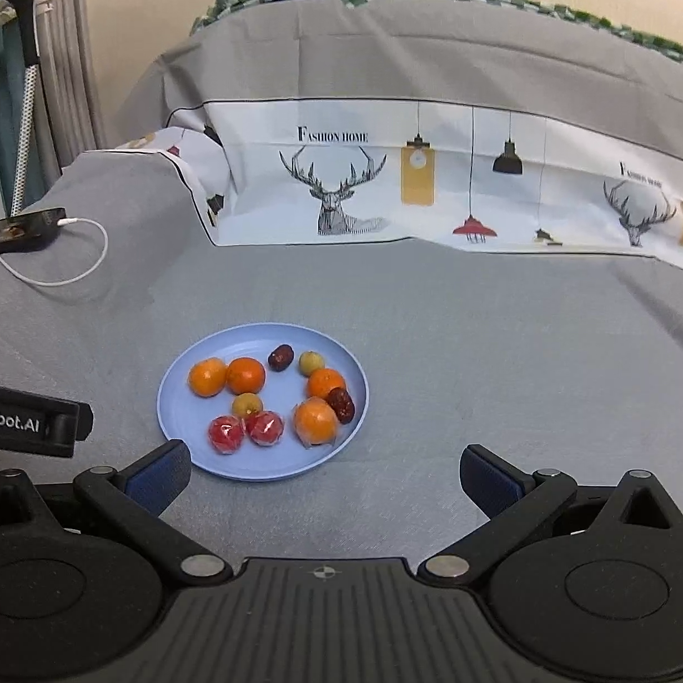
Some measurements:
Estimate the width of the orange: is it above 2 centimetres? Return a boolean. true
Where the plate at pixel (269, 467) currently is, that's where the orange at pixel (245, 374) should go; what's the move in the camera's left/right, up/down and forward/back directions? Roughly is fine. right by 3 centimetres, down by 8 centimetres and back by 5 centimetres
